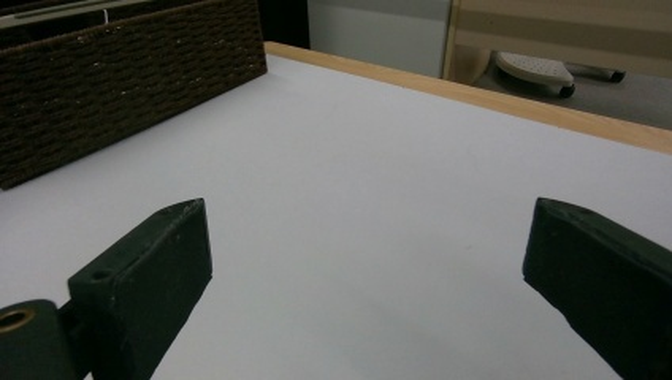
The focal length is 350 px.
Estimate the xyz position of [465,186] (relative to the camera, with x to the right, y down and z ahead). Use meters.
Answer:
(0.120, -0.003, 0.319)

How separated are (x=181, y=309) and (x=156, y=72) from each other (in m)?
0.428

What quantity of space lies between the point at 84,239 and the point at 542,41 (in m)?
1.473

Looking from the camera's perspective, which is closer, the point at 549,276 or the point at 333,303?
the point at 549,276

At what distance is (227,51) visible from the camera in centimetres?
48.6

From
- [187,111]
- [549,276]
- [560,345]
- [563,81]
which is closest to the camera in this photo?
[549,276]

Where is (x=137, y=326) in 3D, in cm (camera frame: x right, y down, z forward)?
(-3.6, 2.5, 6.3)

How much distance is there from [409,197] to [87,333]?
277mm

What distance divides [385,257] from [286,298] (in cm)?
8.0

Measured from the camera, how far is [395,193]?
317 millimetres

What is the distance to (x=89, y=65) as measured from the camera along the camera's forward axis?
369mm

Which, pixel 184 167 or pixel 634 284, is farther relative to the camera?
pixel 184 167

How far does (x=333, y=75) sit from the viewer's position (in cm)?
53.8

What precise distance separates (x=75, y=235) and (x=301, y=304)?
0.721 feet

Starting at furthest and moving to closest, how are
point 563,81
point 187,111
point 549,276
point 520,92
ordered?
point 520,92, point 563,81, point 187,111, point 549,276

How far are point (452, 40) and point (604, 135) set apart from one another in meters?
1.171

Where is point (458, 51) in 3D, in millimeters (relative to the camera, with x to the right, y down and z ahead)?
(537, -602, 1492)

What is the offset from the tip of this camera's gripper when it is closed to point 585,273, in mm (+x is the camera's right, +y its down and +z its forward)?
(46, 12, -38)

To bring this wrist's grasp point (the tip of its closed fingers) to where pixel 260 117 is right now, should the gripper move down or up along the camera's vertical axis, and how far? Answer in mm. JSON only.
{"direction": "up", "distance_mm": 99}

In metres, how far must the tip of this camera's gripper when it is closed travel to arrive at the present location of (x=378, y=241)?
0.169

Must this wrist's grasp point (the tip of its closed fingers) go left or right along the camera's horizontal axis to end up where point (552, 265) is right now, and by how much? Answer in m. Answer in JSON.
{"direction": "right", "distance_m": 0.044}

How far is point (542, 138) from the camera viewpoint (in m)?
0.369

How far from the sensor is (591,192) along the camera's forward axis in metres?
0.301

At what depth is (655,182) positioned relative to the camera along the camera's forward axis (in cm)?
30.5

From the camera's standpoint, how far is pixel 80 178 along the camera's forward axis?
368 millimetres

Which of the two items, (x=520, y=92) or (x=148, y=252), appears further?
(x=520, y=92)

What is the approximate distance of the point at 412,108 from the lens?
0.438 metres
